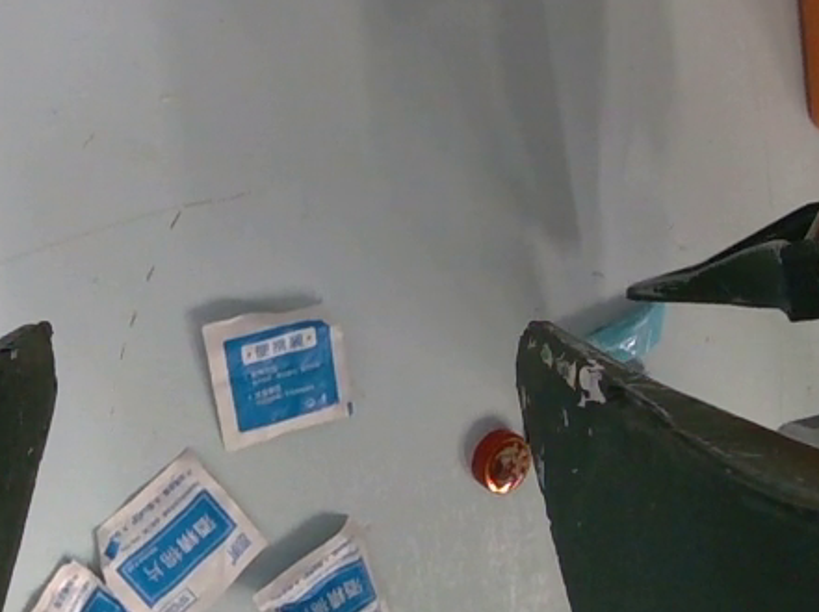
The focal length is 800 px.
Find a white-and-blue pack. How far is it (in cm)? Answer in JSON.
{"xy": [277, 353], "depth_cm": 27.9}
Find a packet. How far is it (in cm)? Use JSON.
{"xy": [327, 603], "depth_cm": 30.1}
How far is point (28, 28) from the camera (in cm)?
23.6
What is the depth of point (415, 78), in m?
0.296
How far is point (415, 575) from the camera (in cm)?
32.4
